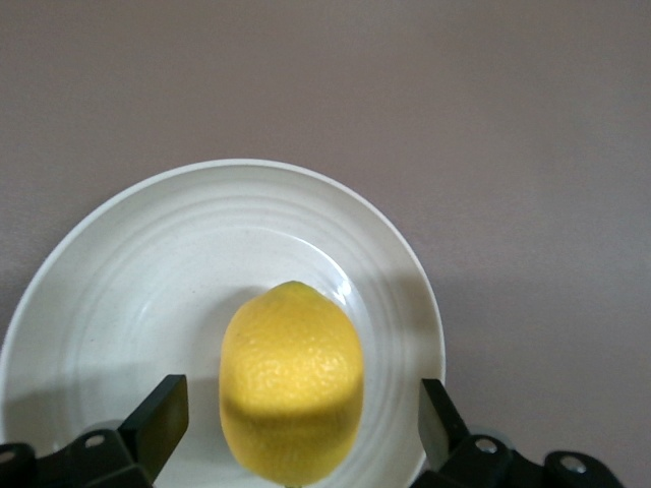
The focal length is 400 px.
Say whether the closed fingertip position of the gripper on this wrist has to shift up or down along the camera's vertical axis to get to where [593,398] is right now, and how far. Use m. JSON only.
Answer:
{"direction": "down", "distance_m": 0.042}

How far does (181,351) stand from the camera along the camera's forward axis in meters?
0.18

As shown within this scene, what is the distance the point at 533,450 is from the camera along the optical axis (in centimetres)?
25.2

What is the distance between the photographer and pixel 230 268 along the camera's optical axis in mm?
197

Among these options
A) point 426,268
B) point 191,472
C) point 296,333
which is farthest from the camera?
point 426,268

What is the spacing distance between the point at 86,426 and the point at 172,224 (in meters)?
0.09

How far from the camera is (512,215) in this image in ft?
0.86

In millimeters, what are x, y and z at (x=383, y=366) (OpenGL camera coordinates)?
(30, -65, -217)

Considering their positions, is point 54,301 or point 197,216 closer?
point 54,301

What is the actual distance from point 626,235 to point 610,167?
5.3cm

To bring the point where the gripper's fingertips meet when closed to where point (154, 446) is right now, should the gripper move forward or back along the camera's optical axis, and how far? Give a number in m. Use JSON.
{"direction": "back", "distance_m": 0.042}

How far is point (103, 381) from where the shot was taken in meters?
0.17

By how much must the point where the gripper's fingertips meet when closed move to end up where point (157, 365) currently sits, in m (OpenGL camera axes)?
(-0.069, 0.008, -0.016)

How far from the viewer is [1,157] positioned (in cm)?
17.3

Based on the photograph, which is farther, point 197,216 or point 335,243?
point 335,243

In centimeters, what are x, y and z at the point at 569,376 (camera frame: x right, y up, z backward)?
(16.5, -8.8, -26.7)

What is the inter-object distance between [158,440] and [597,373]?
0.29 metres

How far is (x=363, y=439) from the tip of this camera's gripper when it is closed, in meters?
0.07

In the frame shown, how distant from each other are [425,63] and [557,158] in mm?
120

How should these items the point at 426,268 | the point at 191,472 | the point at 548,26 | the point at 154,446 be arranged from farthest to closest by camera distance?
the point at 548,26
the point at 426,268
the point at 191,472
the point at 154,446

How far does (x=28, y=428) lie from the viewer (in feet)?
0.50

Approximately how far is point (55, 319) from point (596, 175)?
0.35 m

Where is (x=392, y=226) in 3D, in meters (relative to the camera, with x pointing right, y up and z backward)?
(0.033, 0.011, -0.203)

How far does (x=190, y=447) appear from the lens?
7.12 inches

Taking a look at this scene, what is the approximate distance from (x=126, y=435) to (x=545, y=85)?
1.068ft

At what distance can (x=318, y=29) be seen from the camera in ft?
0.75

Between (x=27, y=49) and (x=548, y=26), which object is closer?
(x=27, y=49)
